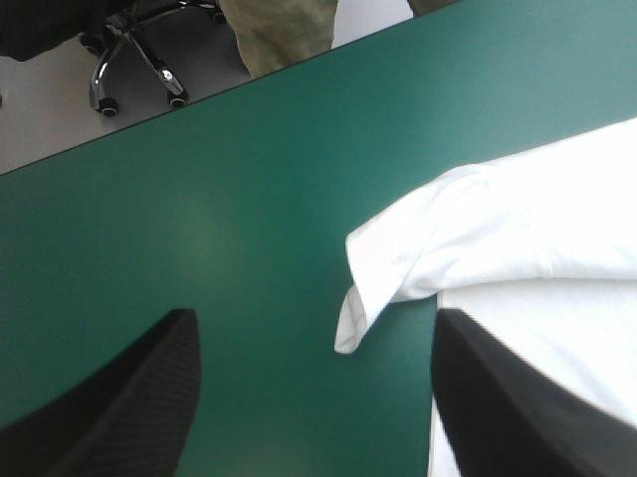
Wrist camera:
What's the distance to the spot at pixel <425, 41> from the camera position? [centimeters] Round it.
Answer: ~41 cm.
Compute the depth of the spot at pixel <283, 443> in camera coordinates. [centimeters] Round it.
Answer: ~34 cm.
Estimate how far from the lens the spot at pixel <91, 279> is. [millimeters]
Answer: ~431 mm.
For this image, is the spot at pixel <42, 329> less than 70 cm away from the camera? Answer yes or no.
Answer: Yes.
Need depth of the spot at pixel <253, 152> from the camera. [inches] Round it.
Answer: ~17 in.
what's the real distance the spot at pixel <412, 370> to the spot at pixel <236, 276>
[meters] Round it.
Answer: ~0.15 m.
